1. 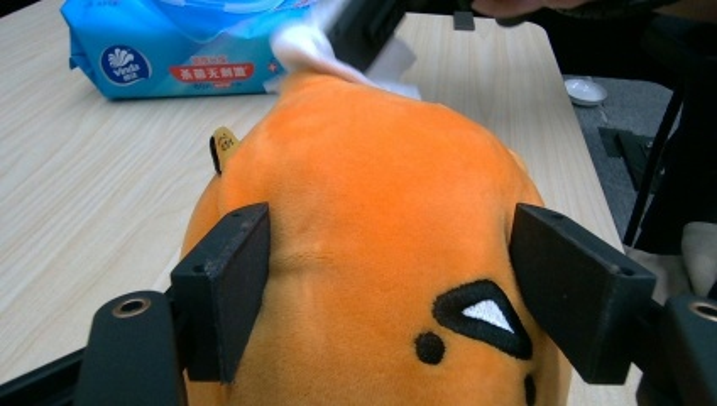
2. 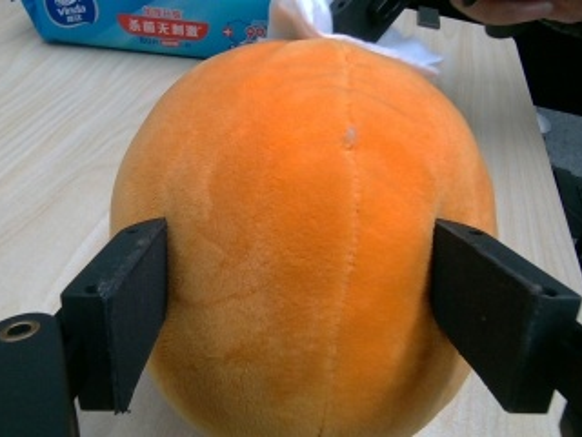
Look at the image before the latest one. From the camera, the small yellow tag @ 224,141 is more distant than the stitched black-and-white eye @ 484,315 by 32 mm.
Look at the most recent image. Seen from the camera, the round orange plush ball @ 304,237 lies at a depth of 77 mm.
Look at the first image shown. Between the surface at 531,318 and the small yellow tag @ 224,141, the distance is 92 mm.
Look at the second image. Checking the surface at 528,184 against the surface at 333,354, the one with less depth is the surface at 333,354.
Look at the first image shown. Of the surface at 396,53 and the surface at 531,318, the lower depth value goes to the surface at 531,318.
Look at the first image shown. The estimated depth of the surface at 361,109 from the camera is 100 mm.
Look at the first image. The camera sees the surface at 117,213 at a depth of 209 mm.
